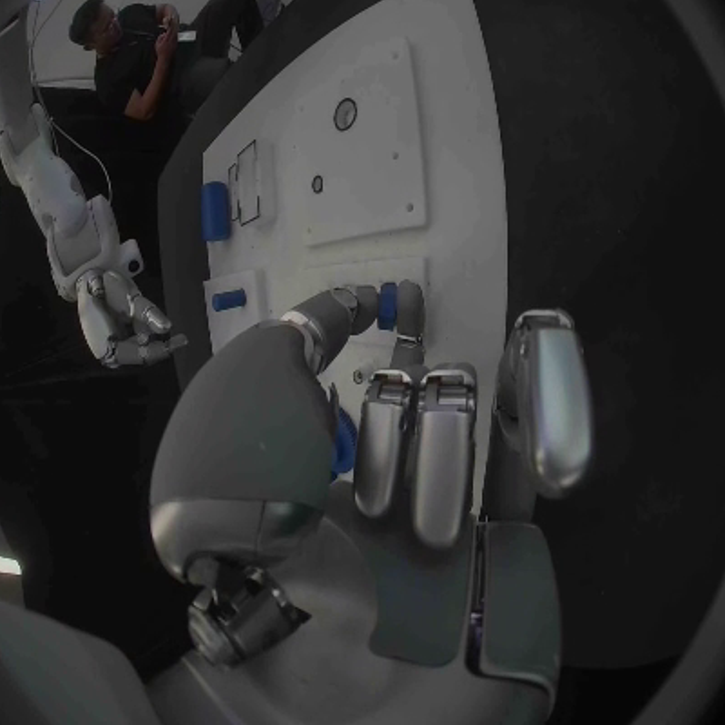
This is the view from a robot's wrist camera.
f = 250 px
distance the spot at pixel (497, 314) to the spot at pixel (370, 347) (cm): 9.2
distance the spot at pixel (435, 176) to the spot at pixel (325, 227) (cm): 8.6
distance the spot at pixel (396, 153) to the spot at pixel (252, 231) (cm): 17.3
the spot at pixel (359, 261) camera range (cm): 16.4
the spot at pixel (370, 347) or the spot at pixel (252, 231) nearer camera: spot at pixel (370, 347)
